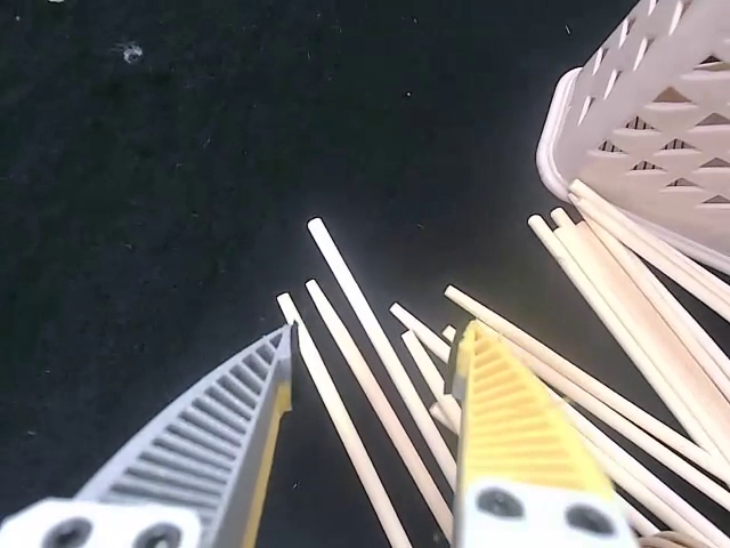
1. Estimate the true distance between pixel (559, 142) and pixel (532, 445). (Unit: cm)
~16.0 cm
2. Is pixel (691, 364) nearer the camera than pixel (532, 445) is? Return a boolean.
false
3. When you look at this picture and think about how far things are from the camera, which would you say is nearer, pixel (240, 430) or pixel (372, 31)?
pixel (240, 430)
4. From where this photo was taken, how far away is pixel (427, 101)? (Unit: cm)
~22.2 cm
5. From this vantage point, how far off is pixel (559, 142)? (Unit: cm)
~21.6 cm
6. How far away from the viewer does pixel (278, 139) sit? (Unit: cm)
~20.3 cm
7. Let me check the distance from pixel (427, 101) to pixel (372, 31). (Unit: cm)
~4.0 cm
